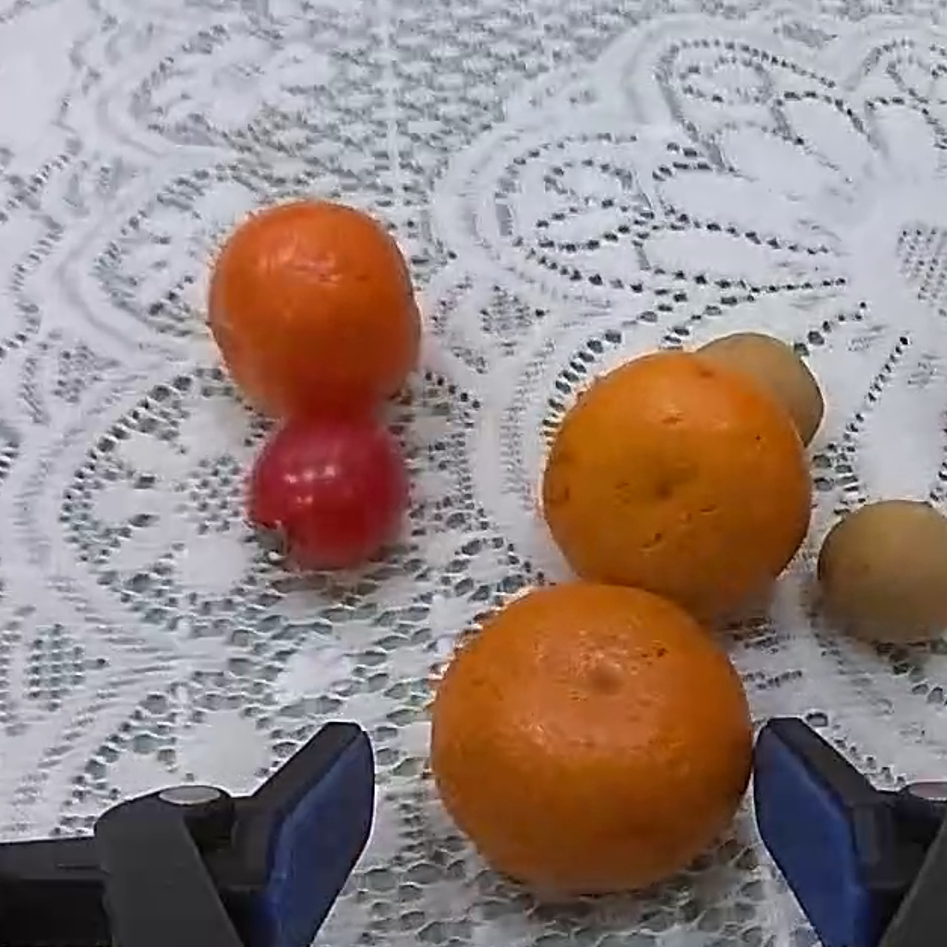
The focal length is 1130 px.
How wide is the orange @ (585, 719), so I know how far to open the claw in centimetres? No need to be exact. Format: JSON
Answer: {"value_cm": 4}
